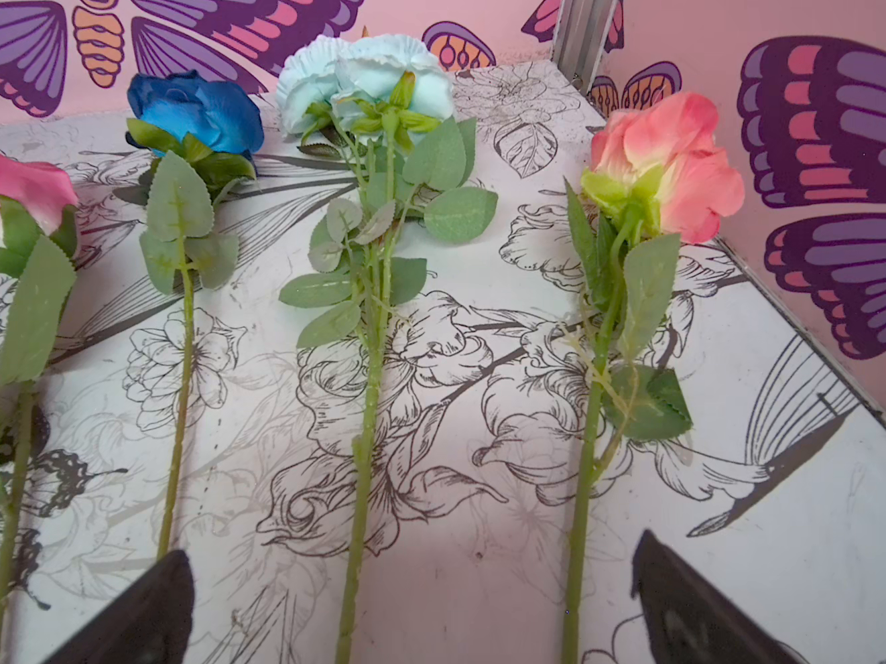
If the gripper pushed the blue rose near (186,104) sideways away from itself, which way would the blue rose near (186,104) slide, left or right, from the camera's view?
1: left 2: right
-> 1
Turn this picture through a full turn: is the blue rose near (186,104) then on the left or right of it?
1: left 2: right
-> 1
